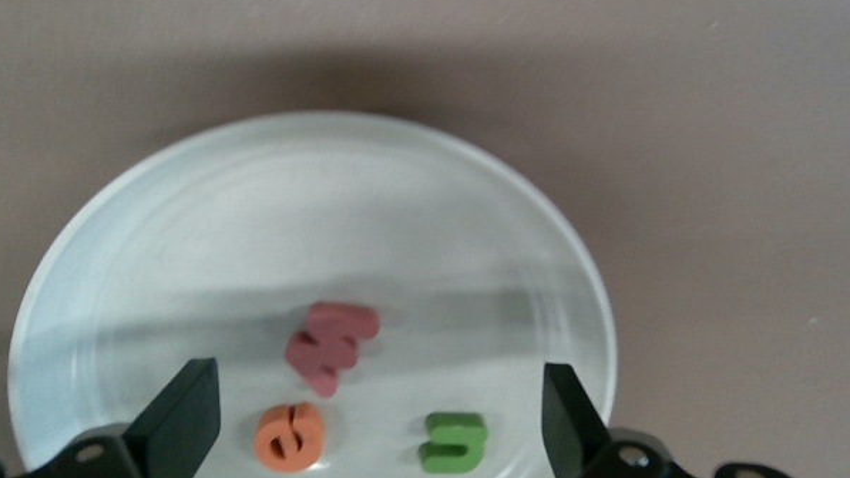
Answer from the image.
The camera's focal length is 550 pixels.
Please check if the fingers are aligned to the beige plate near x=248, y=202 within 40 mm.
No.
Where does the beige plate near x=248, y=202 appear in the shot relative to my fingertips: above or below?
Above.
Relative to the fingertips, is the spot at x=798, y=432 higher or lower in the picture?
Lower.
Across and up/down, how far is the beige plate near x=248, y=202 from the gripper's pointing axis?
Left by 47 mm, up by 48 mm.
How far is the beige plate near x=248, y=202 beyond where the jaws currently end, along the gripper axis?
26 mm.
